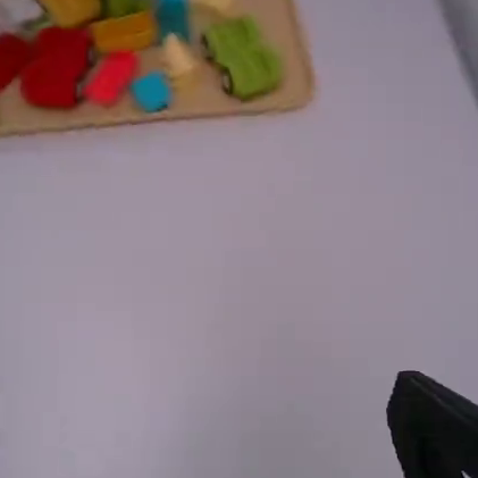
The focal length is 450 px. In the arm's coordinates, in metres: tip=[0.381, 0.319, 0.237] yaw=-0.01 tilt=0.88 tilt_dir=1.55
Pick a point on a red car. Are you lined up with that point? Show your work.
Red car: at (116, 72)
Going straight down, the gripper lands at: (190, 428)
Offset right in the image ≈ -0.073 m
Offset up in the image ≈ 0.338 m
Image right, in the arm's axes = (cos(yaw), sin(yaw)) = (cos(-0.01), sin(-0.01)) = (1.000, -0.010)
Image up, in the arm's axes = (-sin(yaw), cos(yaw)) = (0.010, 1.000)
Move = offset right * image right + offset up * image up = -0.073 * (1.000, -0.010) + 0.338 * (0.010, 1.000) = (-0.070, 0.339) m
Target = tip + move = (0.381, 0.319) + (-0.070, 0.339) = (0.311, 0.658) m
Length of the move = sqrt((-0.070)^2 + 0.339^2) = 0.346 m
Lined up (within 0.02 m)? 0.346 >= 0.02, so no
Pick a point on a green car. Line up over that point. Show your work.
Green car: at (250, 65)
Going straight down, the gripper lands at: (190, 428)
Offset right in the image ≈ 0.064 m
Offset up in the image ≈ 0.335 m
Image right, in the arm's axes = (cos(yaw), sin(yaw)) = (cos(-0.01), sin(-0.01)) = (1.000, -0.010)
Image up, in the arm's axes = (-sin(yaw), cos(yaw)) = (0.010, 1.000)
Move = offset right * image right + offset up * image up = 0.064 * (1.000, -0.010) + 0.335 * (0.010, 1.000) = (0.067, 0.334) m
Target = tip + move = (0.381, 0.319) + (0.067, 0.334) = (0.448, 0.653) m
Length of the move = sqrt(0.067^2 + 0.334^2) = 0.341 m
Lined up before moving (within 0.02 m)? 0.341 >= 0.02, so no
